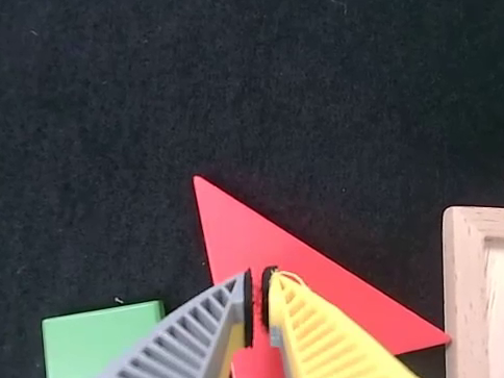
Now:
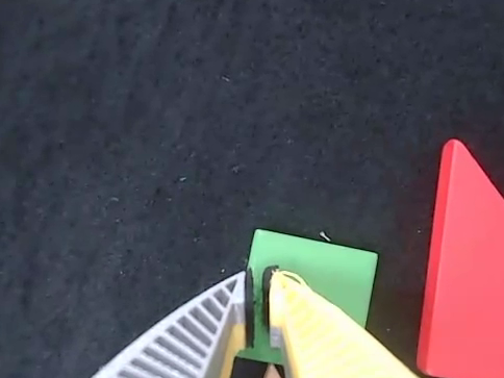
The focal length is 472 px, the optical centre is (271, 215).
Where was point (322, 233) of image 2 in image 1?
[116, 298]
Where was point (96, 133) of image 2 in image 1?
out of view
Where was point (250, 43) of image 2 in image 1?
[0, 158]
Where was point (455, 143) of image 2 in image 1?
[195, 178]
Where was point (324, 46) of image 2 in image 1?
[65, 137]
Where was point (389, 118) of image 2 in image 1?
[143, 176]
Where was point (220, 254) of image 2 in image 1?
[28, 352]
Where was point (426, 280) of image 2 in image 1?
hidden
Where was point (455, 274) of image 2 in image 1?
hidden
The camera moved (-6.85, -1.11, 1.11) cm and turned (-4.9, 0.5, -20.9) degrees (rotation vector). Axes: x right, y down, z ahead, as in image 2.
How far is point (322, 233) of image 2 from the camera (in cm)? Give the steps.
In image 1: (116, 298)
Lens distortion: small
With the camera's turn undone = (116, 298) rotated by (4.9, -0.5, 20.9) degrees = (100, 197)
Parallax in x = 100 − 322 = -222 px
Pixels from centre = 100 − 271 = -171 px
Depth = (focal length × move right − pixels from centre × move ahead) ÷ parallax = (472 × (-6.85) − (-171) × 1.11) ÷ (-222) = (-3233.2 − (-189.81)) ÷ (-222) = -3043.39 ÷ (-222) = 13.7 cm
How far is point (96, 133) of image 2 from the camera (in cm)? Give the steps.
In image 1: out of view, so can't triangulate
Depth by eye ≈ 13.5 cm
